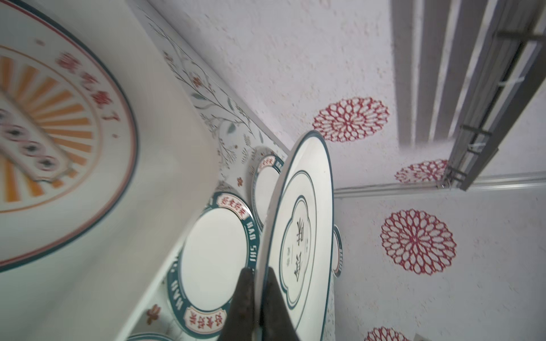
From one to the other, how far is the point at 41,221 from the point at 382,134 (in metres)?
0.62

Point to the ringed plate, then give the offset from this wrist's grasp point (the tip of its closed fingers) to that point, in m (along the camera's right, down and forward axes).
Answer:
(298, 236), offset (0.037, 0.004, 0.071)

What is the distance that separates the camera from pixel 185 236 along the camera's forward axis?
0.17 meters

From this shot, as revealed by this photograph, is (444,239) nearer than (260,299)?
No

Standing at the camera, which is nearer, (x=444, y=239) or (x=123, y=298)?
(x=123, y=298)

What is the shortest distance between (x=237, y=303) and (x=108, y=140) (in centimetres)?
17.6

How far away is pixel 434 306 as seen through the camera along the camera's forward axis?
1.999 feet

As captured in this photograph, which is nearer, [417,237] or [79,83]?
[79,83]

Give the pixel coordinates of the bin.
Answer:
(165,148)

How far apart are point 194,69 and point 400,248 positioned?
2.827 feet

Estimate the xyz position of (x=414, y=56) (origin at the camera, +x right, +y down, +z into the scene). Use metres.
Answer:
(0.259, -0.172, 0.311)

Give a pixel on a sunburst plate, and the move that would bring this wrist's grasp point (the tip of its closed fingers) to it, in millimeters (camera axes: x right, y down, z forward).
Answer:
[59,133], offset (-152, -77, 53)

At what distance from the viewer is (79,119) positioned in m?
0.16

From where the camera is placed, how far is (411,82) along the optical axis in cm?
35.4

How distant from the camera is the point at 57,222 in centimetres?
13.7

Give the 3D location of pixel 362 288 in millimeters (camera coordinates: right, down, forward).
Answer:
(405, 430, 729)

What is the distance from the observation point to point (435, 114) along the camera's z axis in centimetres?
41.5

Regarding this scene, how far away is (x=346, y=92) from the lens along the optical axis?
1.284 feet

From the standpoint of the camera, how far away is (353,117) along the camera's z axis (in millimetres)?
457

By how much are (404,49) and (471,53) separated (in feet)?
0.33
